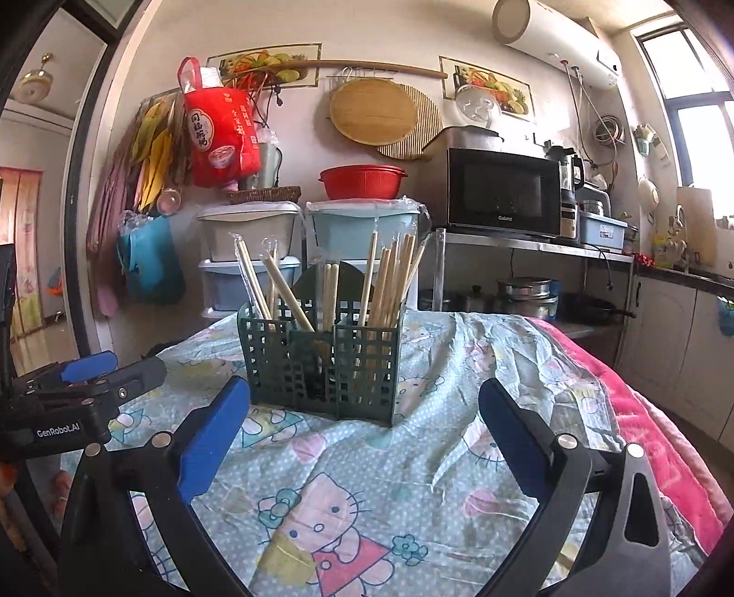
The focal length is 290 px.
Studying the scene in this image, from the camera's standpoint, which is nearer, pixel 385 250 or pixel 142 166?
pixel 385 250

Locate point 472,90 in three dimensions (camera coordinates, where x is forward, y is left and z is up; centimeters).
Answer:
(104.6, -52.1, 102.0)

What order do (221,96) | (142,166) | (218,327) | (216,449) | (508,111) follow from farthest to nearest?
(508,111) → (142,166) → (221,96) → (218,327) → (216,449)

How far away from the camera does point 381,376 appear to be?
10.63 inches

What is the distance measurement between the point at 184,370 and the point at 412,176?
1.105 meters

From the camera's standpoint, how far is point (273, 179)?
3.437 ft

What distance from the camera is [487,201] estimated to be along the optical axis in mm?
795

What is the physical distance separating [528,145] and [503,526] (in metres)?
1.620

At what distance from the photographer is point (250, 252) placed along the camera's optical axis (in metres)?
0.825

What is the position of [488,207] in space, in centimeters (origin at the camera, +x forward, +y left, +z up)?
(79.7, -37.7, 28.3)

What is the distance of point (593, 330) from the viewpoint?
991 mm

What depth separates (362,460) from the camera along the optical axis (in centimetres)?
22.0

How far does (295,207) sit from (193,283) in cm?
65.1

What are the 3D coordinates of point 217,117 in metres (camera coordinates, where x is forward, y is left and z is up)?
(0.750, 0.527, 0.643)

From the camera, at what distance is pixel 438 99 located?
1077 mm

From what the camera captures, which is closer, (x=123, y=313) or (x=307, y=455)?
(x=307, y=455)

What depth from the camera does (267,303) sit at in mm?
339

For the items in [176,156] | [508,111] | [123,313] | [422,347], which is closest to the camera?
[422,347]

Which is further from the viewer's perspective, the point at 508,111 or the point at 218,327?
the point at 508,111

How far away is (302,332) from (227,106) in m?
0.986

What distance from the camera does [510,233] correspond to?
82.0 centimetres

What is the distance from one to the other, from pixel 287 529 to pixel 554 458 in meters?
0.177

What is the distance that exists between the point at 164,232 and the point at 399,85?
120.6 centimetres
